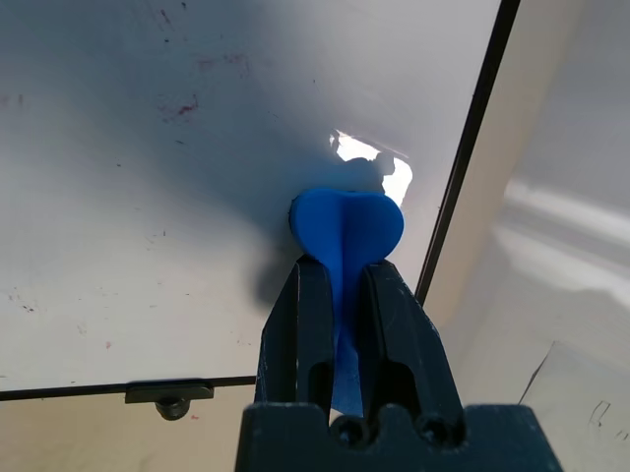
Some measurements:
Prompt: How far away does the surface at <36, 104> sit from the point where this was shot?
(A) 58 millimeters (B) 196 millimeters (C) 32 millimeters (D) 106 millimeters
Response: (D) 106 millimeters

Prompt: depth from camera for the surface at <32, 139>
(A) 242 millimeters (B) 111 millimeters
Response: (B) 111 millimeters

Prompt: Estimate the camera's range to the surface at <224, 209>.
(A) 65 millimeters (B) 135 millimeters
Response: (B) 135 millimeters

